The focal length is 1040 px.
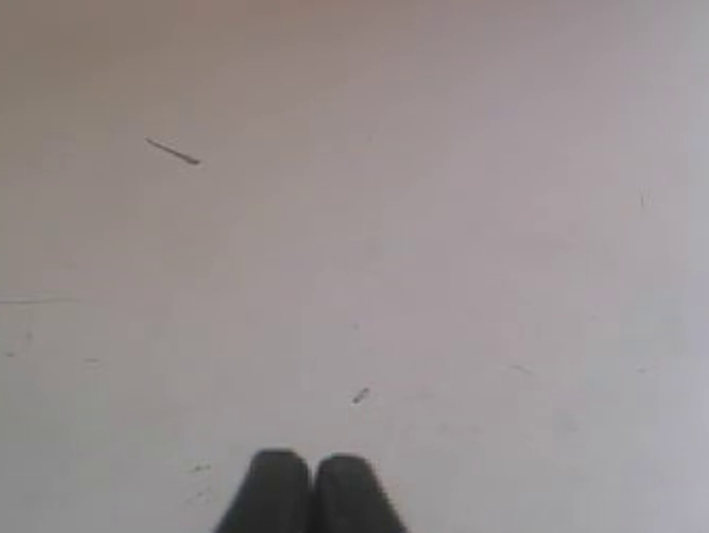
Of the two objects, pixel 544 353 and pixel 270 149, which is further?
pixel 270 149

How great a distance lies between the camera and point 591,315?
1.361 ft

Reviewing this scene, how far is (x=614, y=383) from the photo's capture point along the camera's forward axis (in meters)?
0.39

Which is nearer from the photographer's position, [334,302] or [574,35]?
[334,302]

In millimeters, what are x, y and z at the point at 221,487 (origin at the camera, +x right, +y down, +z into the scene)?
(-45, 74, 351)

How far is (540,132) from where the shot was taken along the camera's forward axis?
518mm

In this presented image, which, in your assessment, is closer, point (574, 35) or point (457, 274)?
point (457, 274)

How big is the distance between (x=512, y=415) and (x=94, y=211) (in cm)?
21.8

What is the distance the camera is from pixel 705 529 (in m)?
0.33

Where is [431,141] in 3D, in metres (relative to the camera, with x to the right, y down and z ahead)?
(0.038, -0.062, 0.514)

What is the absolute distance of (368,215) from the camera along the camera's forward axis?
0.47m

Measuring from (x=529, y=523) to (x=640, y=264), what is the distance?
0.15 meters

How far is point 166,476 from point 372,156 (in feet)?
0.69

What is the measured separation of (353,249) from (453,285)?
0.05 meters

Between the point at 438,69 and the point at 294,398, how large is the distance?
25.2 centimetres

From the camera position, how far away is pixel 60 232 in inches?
18.30

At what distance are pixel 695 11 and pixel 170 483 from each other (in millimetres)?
422

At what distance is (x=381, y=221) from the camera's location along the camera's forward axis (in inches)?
18.35

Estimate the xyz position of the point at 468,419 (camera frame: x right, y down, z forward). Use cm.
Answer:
(4.0, 5.4, 37.3)

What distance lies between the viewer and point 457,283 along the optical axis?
432 millimetres

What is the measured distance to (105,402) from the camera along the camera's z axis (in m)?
0.38
